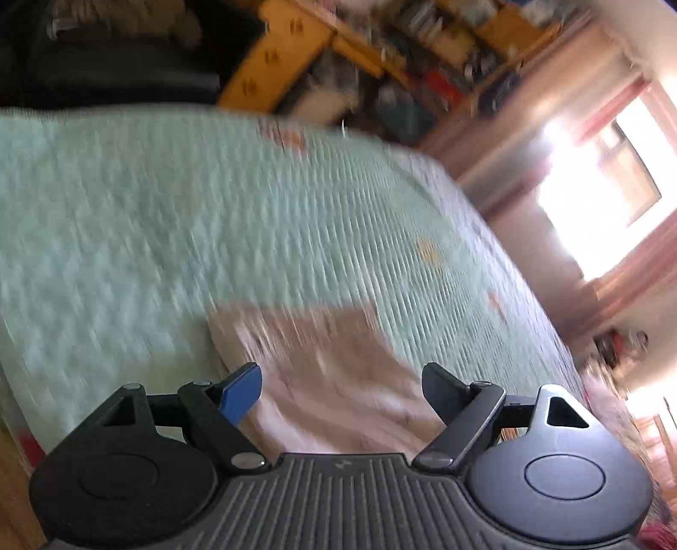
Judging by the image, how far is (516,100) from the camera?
1824mm

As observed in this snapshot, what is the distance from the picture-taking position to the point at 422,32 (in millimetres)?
1721

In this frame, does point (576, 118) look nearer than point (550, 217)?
Yes

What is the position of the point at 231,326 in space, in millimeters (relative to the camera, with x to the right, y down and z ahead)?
(-75, 36, 213)

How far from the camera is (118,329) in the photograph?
16.0 centimetres

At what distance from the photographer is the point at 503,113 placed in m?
1.899

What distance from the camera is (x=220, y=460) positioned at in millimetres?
59

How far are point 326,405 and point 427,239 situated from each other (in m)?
0.512

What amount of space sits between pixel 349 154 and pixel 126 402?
640mm

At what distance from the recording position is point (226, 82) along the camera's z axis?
2.624 feet

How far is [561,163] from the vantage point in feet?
6.141

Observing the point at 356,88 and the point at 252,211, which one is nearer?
the point at 252,211

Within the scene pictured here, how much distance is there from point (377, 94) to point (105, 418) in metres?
2.333

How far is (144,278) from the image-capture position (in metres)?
0.194

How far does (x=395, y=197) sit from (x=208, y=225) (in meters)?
0.495

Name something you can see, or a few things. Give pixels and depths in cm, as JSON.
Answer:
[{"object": "garment", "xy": [321, 360], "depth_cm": 24.7}]

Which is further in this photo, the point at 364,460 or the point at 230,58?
the point at 230,58

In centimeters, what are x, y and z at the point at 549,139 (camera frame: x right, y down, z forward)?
(156.0, -103.7, 184.3)
